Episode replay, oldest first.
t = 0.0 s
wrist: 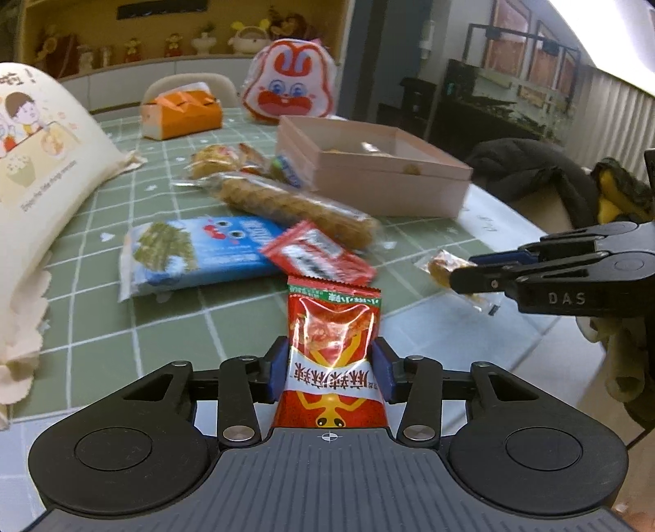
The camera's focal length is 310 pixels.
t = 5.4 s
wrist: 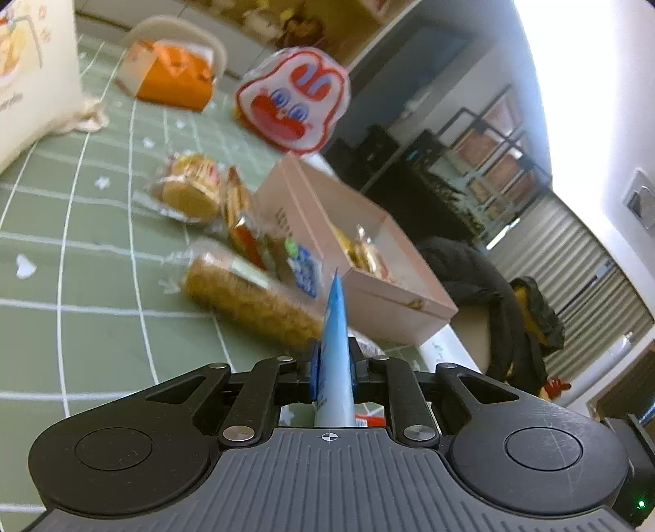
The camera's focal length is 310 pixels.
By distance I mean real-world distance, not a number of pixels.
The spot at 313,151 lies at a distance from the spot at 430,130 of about 84.4 in.
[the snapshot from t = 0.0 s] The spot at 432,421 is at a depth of 2.4 in.
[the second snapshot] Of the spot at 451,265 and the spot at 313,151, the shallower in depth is the spot at 313,151.
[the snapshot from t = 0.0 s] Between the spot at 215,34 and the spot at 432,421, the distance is 71.0 in.
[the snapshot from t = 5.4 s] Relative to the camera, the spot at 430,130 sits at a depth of 90.9 in.
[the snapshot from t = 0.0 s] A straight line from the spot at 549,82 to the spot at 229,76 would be 121.0 in long.
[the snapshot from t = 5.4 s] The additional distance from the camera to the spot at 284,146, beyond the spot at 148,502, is 21.2 in.
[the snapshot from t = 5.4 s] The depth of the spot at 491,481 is 1.6 in.
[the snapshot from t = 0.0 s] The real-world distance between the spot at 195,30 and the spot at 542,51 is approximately 127.3 in.
